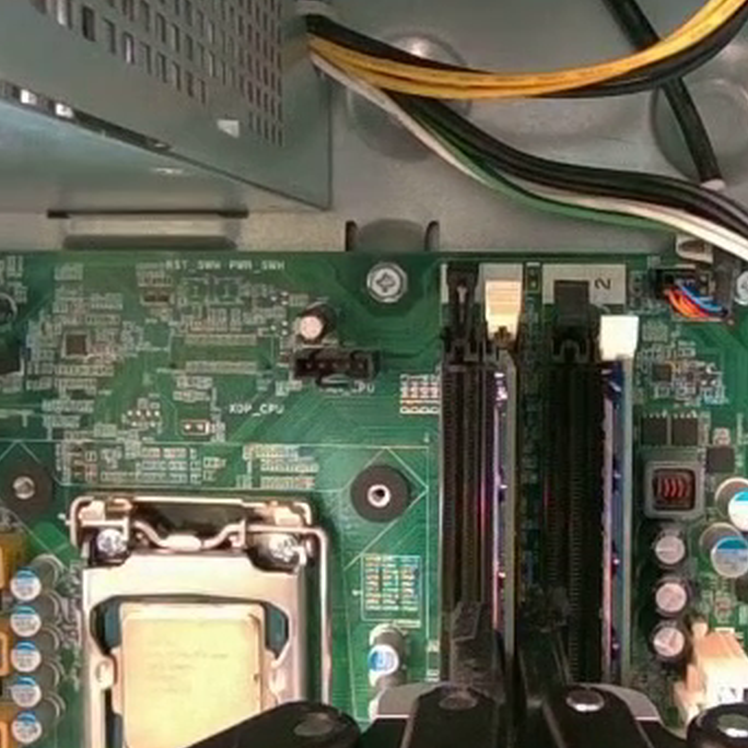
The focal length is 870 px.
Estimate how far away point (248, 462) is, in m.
0.18
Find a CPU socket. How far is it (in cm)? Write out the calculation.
Position in the image: (200, 591)
Endpoints: (84, 643), (328, 628)
Size in pixels = √((328 - 84)² + (643 - 628)²) = 244 px
Actual size ≈ 4.9 cm
Distance from the camera = focal length × actual size / size in pixels = 870 × 4.9 / 244 = 17.5 cm
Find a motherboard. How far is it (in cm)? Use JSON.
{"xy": [97, 506], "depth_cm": 17.6}
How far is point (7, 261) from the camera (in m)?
0.18
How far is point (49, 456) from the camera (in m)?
0.18
